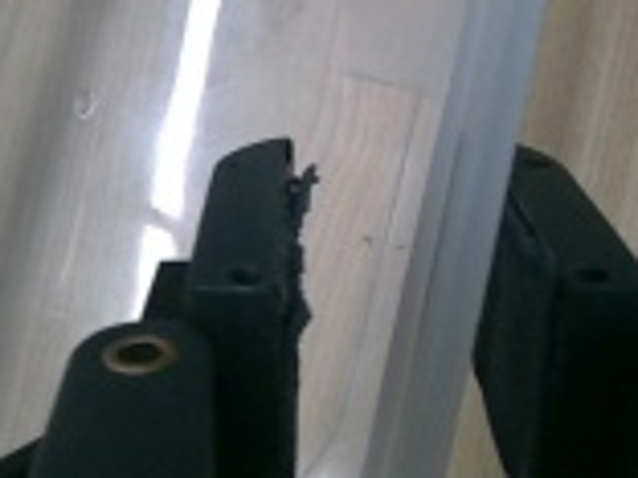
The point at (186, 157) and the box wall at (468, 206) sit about 106 mm from each other.
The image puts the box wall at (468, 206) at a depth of 88 mm.
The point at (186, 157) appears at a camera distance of 184 mm.
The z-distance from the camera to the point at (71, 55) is 187 mm.
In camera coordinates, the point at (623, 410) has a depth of 80 mm.
